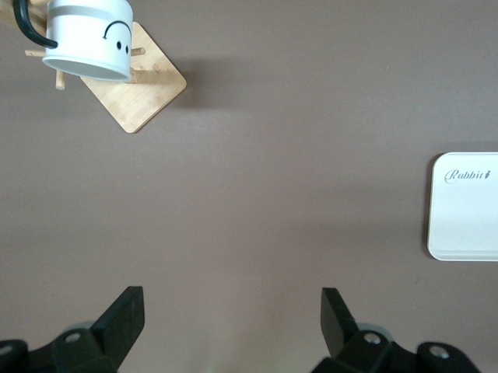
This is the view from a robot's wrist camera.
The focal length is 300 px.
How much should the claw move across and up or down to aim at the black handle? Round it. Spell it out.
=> Eight inches left, nine inches up.
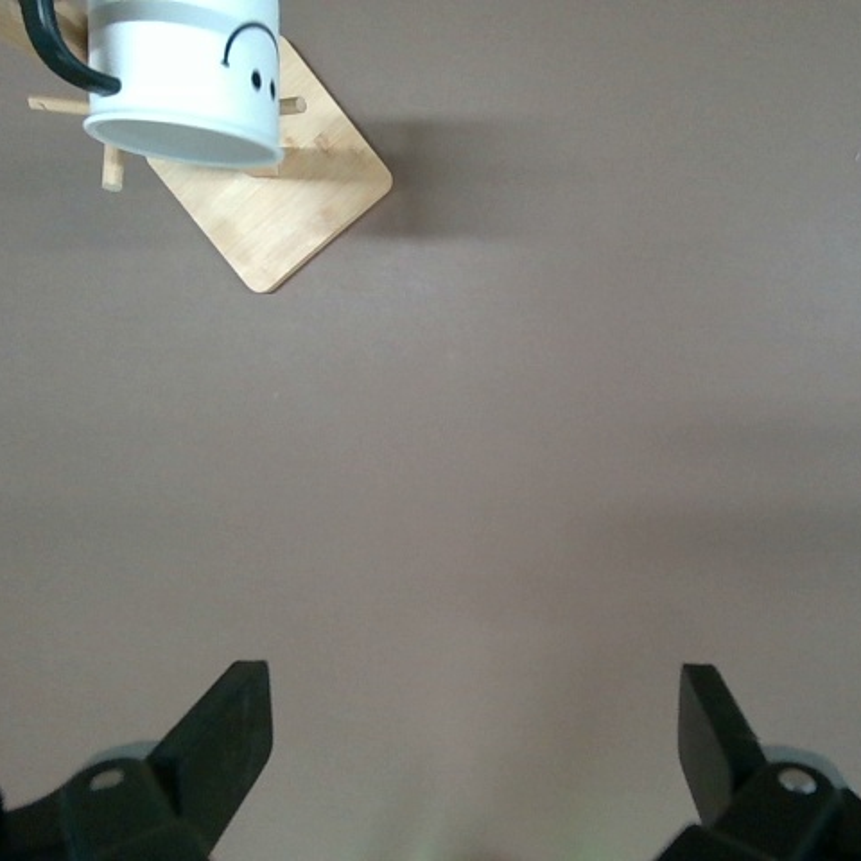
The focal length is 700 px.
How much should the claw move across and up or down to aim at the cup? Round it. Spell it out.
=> Six inches left, eight inches up.
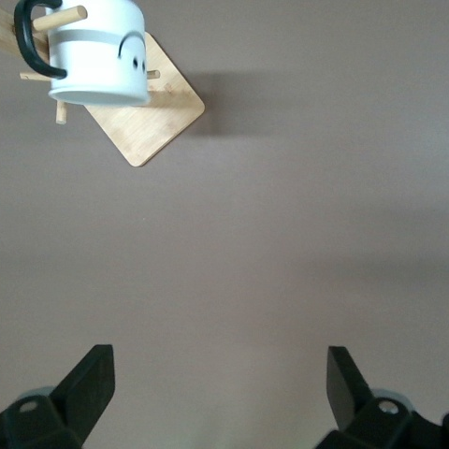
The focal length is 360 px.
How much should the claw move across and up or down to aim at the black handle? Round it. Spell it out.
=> Six inches left, eight inches up.
